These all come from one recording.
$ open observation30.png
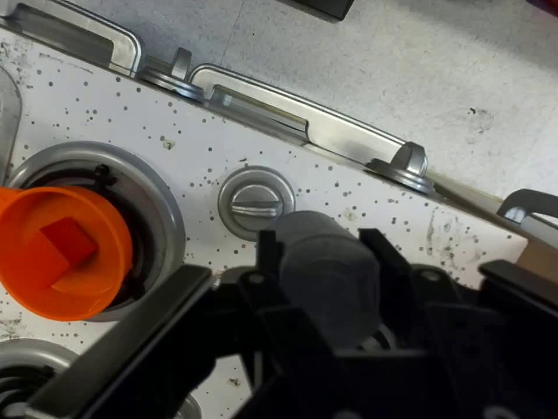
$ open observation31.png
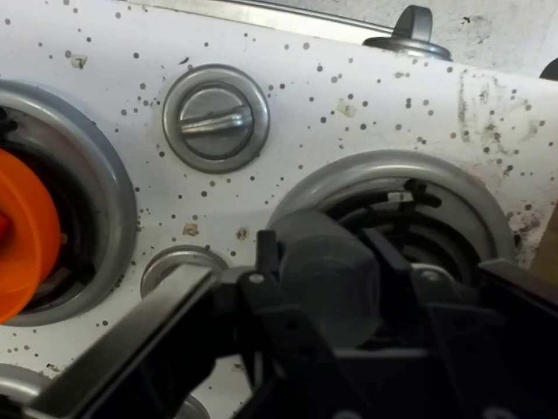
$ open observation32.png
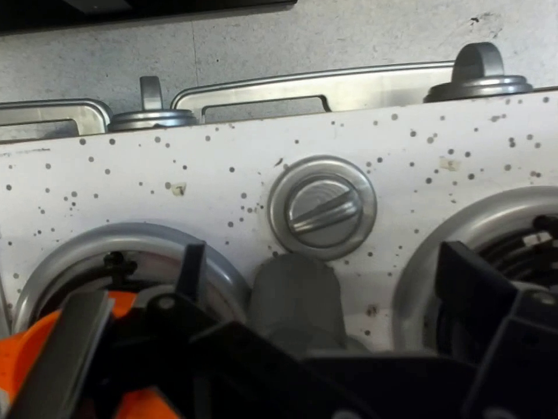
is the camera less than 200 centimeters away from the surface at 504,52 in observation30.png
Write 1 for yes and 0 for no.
1

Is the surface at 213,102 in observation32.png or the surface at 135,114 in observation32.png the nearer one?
surface at 135,114 in observation32.png

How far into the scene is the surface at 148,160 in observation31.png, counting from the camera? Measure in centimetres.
22.1

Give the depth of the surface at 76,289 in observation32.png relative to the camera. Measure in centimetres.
21.6

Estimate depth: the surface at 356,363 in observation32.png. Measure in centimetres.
9.6

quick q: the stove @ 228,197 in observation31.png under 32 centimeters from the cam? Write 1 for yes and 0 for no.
1

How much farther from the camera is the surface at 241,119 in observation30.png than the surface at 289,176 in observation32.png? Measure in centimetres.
9.8

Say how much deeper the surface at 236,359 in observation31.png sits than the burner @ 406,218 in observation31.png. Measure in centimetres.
4.7

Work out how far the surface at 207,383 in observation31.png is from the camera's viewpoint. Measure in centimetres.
26.5

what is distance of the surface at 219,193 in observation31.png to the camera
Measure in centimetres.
22.7

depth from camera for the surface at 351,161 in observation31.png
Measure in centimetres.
21.9

